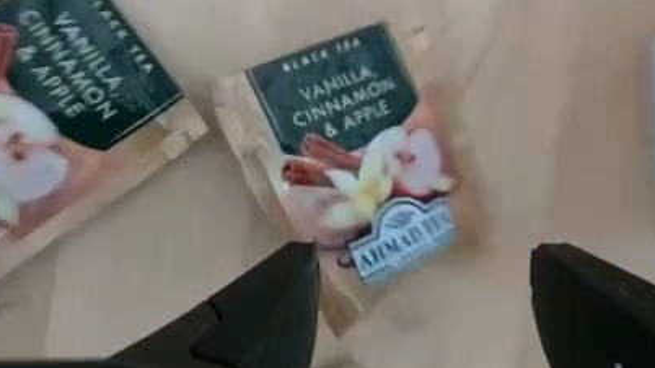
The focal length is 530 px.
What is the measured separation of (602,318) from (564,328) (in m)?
0.013

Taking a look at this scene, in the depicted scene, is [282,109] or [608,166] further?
[608,166]

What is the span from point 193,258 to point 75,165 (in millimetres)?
38

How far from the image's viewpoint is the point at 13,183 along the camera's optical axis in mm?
132

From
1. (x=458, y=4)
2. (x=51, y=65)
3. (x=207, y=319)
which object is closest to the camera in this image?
(x=207, y=319)

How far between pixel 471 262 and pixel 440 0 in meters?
0.083

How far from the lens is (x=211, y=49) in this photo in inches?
5.69

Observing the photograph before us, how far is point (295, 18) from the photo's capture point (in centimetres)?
14.8

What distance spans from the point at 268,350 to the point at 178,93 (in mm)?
86

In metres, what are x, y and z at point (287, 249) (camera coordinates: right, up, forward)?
(-0.007, -0.012, 0.100)

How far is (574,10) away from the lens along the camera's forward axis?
6.51 inches

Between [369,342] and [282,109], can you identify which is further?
[369,342]

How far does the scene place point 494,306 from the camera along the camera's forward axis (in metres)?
0.173

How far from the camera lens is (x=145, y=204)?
14.5 centimetres

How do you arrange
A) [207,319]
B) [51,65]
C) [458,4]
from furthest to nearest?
1. [458,4]
2. [51,65]
3. [207,319]

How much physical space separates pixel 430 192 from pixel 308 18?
0.204 ft

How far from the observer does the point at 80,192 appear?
0.450 ft

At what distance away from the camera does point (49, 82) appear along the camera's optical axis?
0.132 m

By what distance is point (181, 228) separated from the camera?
0.488ft

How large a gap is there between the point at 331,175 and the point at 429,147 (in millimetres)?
33

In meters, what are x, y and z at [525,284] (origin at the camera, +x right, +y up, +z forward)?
(0.067, -0.034, 0.175)

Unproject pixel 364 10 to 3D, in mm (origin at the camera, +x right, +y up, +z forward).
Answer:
(11, 51, 152)

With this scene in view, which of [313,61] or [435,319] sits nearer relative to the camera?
[313,61]
